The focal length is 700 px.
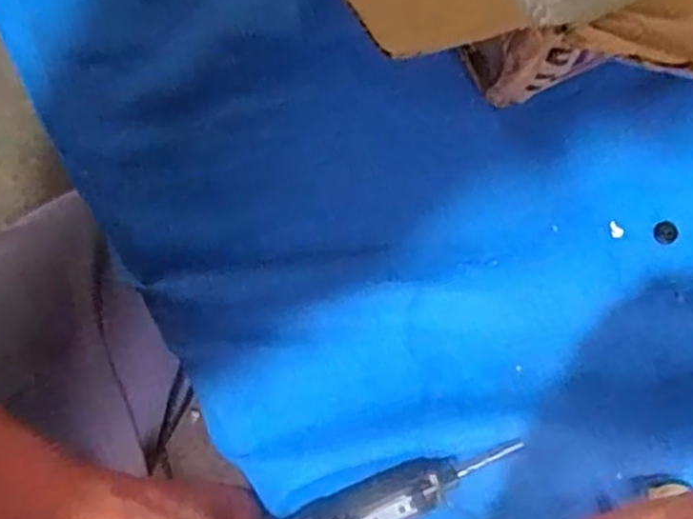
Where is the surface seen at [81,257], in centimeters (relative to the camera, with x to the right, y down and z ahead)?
(-16.8, -0.2, 44.4)

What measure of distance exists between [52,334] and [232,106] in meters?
0.19

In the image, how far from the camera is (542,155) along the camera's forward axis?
1.155ft

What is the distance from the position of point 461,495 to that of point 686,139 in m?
0.20

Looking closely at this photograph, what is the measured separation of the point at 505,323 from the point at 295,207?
0.12 m

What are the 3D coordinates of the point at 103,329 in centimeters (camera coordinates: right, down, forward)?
(-15.0, 4.2, 43.9)

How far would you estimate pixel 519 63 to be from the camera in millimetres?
288

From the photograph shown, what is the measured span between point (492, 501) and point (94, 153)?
0.819ft

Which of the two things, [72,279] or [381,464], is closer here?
[381,464]

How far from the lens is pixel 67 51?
1.163 feet

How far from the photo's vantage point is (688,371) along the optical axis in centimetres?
33.7

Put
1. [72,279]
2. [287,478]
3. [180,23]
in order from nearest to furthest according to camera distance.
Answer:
[287,478]
[180,23]
[72,279]

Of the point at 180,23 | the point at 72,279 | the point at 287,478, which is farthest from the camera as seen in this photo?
the point at 72,279

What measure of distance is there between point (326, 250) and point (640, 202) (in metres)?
0.16

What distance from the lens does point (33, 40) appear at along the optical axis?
0.35 meters

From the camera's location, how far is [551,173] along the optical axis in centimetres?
35.0

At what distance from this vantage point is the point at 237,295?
1.115 ft

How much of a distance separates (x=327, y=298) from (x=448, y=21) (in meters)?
0.15

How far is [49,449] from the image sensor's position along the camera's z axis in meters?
0.30

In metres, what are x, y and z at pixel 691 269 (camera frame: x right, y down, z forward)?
(0.165, 0.003, 0.347)

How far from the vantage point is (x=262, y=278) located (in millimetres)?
342

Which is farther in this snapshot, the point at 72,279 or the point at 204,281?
the point at 72,279
